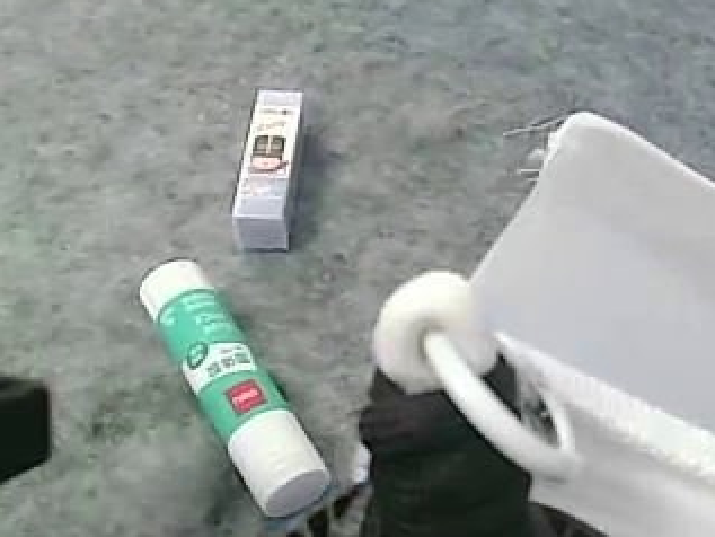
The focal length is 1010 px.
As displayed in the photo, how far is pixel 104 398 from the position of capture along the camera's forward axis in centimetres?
31.3

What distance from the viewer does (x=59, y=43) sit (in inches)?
16.78

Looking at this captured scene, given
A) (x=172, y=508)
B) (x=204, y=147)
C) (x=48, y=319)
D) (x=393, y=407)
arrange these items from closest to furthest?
(x=393, y=407) < (x=172, y=508) < (x=48, y=319) < (x=204, y=147)

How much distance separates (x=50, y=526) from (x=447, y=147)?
19.2 centimetres

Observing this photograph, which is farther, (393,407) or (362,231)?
(362,231)

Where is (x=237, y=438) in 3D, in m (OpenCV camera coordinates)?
(-0.032, 0.047, 0.285)

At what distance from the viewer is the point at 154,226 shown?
360mm

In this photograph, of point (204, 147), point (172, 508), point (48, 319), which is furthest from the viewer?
point (204, 147)

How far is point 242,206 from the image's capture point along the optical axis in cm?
34.3

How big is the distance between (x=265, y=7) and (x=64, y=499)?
0.23m

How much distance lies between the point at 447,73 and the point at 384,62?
0.03 meters

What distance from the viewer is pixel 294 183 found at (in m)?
0.36

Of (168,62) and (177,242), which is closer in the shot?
(177,242)

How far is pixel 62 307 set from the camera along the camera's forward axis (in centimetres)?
33.7

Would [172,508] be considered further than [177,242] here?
No

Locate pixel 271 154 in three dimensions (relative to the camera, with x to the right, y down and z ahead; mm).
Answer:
(-28, -38, 359)

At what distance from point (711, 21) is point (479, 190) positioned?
15.5 cm

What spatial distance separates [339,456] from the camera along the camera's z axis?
11.69 inches

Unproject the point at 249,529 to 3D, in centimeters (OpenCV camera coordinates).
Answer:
(-3.0, 7.1, 28.3)

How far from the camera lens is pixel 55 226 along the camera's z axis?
36.1 cm

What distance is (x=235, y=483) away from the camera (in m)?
0.29

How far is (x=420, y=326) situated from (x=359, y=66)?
327 millimetres

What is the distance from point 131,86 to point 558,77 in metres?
0.17
